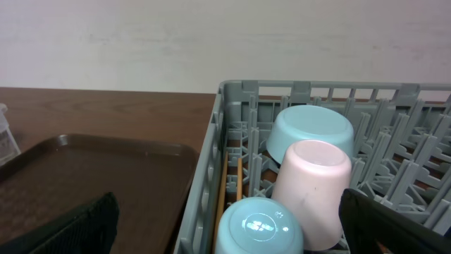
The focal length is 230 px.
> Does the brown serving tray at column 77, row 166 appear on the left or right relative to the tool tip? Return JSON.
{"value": "left"}
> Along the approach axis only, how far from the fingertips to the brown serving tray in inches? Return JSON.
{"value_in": 9.2}
